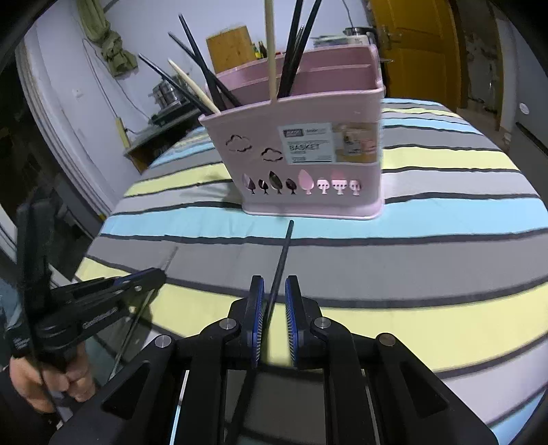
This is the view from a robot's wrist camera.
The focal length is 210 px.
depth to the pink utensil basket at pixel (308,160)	154 millimetres
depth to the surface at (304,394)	99 millimetres
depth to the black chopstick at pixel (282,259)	171 millimetres
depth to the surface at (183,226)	240 millimetres
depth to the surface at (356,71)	119 millimetres
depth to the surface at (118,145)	1034 millimetres
